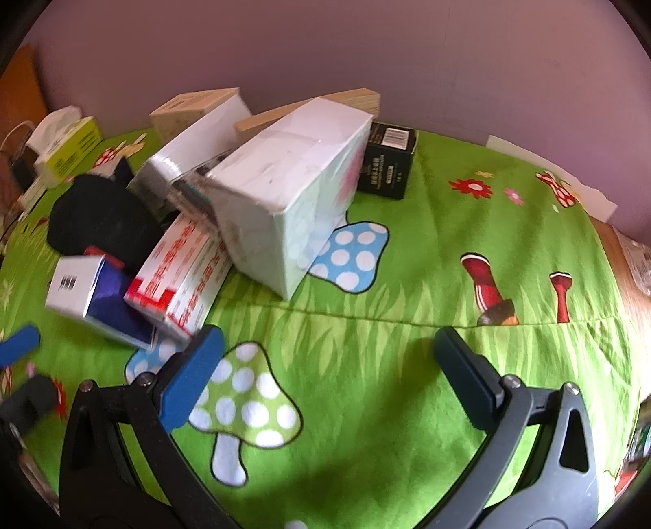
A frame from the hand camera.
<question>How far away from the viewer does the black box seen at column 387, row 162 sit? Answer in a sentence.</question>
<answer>From where the picture was taken, the black box seen at column 387, row 162 is about 0.144 m away.</answer>
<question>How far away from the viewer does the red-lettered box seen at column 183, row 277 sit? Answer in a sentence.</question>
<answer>From where the picture was taken, the red-lettered box seen at column 183, row 277 is about 0.092 m away.</answer>
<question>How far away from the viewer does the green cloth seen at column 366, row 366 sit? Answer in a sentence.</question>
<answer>From where the picture was taken, the green cloth seen at column 366, row 366 is about 0.103 m away.</answer>
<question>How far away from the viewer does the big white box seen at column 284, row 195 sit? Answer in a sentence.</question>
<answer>From where the picture was taken, the big white box seen at column 284, row 195 is about 0.074 m away.</answer>
